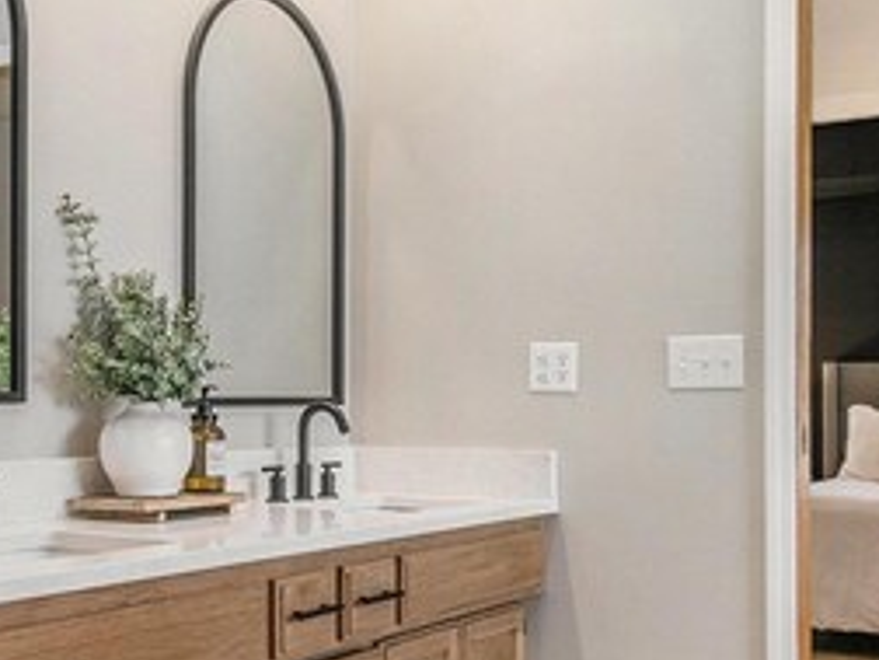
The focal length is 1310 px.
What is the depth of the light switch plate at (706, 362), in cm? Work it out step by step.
Endpoints: (666, 362), (745, 362)
True span ≈ 17.1 cm
Span in the image = 745 - 666 = 79 px
Distance = focal length × true span / span in the image = 1310 × 17.1 / 79 = 283.6 cm
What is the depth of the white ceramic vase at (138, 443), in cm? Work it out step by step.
Endpoints: (144, 401), (144, 498)
True span ≈ 18.3 cm
Span in the image = 498 - 401 = 97 px
Distance = focal length × true span / span in the image = 1310 × 18.3 / 97 = 247.1 cm
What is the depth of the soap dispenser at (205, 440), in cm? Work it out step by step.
Endpoints: (207, 386), (198, 494)
True span ≈ 22.3 cm
Span in the image = √((207 - 198)² + (494 - 386)²) = 108 px
Distance = focal length × true span / span in the image = 1310 × 22.3 / 108 = 270.5 cm
